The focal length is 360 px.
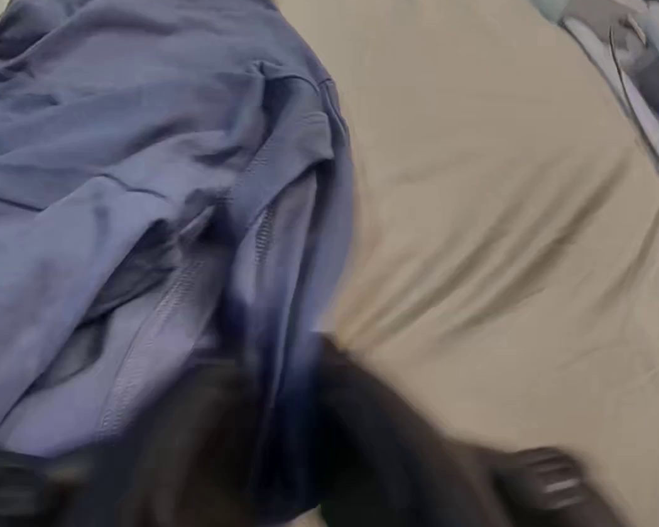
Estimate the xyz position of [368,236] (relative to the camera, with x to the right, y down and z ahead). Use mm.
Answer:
(14, -9, 124)

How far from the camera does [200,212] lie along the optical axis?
0.360ft

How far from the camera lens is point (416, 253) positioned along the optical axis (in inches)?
4.87

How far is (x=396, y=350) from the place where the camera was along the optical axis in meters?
0.11

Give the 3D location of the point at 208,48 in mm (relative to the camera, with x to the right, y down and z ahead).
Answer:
(-59, -105, 147)

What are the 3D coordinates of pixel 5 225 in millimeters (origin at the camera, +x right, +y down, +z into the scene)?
(-120, -8, 97)

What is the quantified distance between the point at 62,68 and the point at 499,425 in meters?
0.24

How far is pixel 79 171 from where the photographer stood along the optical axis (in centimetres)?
10.9

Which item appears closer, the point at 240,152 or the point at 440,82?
the point at 240,152

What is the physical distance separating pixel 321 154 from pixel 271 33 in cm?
9.1

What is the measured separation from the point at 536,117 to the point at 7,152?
272mm

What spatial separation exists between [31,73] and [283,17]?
149mm

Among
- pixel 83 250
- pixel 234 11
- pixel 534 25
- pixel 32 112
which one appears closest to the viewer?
pixel 83 250

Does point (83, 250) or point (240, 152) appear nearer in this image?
point (83, 250)

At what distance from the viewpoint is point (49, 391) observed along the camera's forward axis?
8.3cm

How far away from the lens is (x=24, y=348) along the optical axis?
3.17 inches

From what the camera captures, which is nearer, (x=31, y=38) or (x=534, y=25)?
(x=31, y=38)

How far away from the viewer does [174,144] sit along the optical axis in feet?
0.39

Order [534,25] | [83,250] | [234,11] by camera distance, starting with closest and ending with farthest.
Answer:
[83,250] < [234,11] < [534,25]

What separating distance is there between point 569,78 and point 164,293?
0.972ft

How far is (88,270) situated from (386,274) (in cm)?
9.4

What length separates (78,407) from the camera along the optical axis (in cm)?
8.3

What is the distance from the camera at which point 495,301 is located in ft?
0.40
